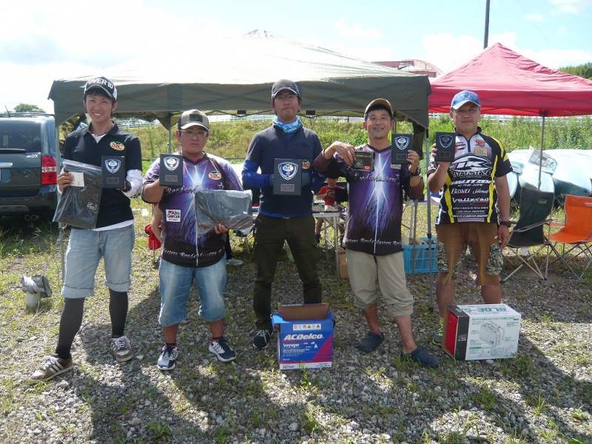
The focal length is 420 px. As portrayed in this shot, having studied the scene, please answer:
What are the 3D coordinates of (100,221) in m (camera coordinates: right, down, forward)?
(-1.37, 0.00, 2.97)

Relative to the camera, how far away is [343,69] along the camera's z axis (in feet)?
14.4

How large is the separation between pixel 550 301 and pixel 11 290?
20.2 ft

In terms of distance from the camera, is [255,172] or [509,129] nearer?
[255,172]

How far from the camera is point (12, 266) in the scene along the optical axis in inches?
227

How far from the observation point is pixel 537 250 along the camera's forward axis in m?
6.20

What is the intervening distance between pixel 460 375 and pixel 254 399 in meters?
1.55

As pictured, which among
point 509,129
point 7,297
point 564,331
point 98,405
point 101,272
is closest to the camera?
point 98,405

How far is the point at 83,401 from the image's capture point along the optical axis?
9.36 feet

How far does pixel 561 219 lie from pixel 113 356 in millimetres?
8131

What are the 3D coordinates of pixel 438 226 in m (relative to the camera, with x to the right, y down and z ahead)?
(1.24, 0.04, 3.69)

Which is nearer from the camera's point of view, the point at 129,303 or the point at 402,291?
the point at 402,291

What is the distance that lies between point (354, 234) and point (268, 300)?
0.90m

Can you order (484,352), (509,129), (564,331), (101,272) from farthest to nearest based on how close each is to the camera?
(509,129) → (101,272) → (564,331) → (484,352)

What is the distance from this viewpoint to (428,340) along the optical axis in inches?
148

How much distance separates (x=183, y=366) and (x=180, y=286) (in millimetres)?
719

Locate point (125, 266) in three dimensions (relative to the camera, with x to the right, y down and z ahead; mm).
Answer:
(-1264, 332, 3141)

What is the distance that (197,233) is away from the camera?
292cm

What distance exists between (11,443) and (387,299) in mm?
2592

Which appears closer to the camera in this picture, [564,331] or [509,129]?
[564,331]

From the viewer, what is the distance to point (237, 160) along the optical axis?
15.9 meters

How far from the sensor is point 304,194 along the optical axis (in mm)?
3311

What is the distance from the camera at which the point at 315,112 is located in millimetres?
5785
